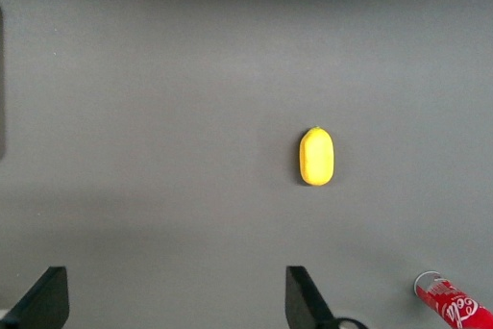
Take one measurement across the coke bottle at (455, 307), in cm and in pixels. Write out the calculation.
Actual size ≈ 5.1 cm
Edges: (446, 321), (466, 293)
Apparent size = sqrt((466 - 446)^2 + (321 - 293)^2) = 34 px
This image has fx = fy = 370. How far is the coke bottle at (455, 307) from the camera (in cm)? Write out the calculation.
Distance = focal length * actual size / apparent size = 370 * 5.1 / 34 = 55.5 cm
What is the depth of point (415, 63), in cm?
56.5
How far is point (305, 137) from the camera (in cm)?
54.9
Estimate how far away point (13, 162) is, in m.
0.585
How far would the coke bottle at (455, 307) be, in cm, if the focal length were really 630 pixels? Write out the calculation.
Distance = focal length * actual size / apparent size = 630 * 5.1 / 34 = 94.5 cm
